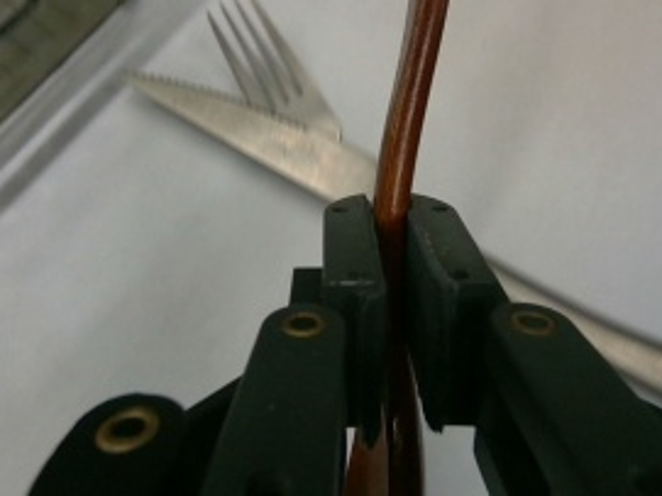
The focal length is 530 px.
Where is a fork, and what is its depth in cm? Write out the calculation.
Position in the image: (274, 81)
Edges: (244, 96), (296, 59)
Size in the image = √((296 − 244)² + (96 − 59)²) = 64 px
Physical size ≈ 2.4 cm
Distance from the camera = focal length × physical size / size in the image = 530 × 2.4 / 64 = 19.9 cm
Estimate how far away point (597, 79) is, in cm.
20.0
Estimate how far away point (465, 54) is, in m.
0.202
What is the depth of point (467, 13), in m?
0.207
